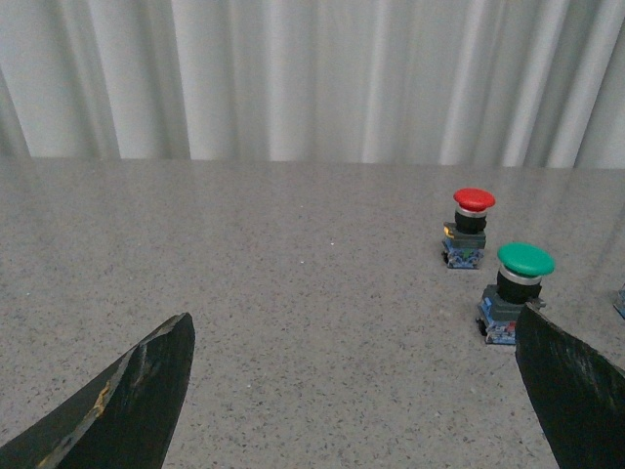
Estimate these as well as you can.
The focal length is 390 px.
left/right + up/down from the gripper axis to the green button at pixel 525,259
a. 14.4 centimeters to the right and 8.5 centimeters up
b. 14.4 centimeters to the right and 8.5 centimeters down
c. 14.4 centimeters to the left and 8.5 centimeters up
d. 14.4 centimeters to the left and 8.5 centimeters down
b
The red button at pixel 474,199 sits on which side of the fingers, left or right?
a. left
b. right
b
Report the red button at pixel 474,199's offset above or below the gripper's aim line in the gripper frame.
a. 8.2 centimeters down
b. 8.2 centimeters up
a
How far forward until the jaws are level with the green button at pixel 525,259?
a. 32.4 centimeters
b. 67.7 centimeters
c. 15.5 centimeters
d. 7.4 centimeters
c
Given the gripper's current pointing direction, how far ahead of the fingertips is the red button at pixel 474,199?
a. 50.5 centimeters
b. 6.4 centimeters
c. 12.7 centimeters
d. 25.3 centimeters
d
